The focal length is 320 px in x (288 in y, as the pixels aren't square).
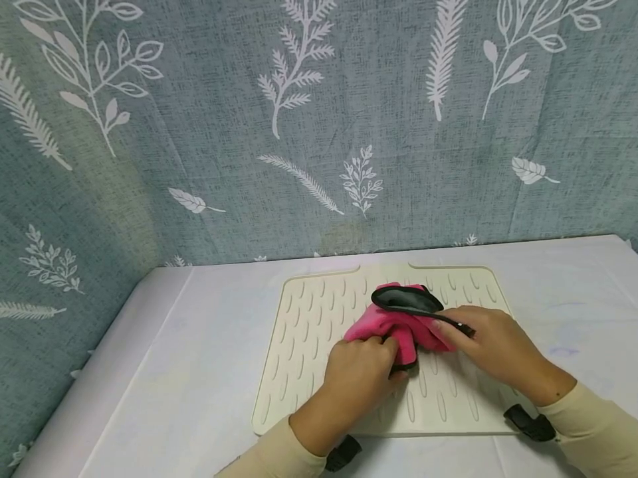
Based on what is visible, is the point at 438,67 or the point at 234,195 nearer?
the point at 438,67

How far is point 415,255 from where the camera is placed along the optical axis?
25.38 inches

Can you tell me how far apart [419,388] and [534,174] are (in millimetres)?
450

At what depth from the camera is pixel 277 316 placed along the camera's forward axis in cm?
59.1

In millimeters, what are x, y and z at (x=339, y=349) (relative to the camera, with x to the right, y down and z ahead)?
(26, 155, 406)

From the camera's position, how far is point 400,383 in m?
0.445

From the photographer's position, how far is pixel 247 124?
0.524 m

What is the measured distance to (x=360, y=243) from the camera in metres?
0.669

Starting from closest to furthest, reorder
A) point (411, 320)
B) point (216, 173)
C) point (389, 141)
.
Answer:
point (411, 320)
point (389, 141)
point (216, 173)

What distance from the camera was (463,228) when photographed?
62.6 centimetres

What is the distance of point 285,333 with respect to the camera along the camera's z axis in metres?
0.557

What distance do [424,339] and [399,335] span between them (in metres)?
0.037

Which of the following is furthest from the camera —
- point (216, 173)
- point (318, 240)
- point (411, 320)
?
point (318, 240)

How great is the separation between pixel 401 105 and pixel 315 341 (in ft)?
1.445

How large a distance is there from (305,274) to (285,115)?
0.328 metres

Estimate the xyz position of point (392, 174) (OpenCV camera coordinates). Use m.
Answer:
(0.132, -0.128, 0.568)

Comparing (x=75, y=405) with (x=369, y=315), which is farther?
(x=75, y=405)

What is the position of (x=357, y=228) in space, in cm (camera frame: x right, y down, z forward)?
(7.8, -2.4, 64.6)

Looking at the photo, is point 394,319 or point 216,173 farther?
point 216,173

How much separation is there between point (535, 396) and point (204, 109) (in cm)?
60.8

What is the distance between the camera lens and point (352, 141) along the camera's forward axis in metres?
0.536

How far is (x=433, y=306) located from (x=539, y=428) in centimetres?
20.6

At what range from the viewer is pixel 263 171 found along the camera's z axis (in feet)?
1.905
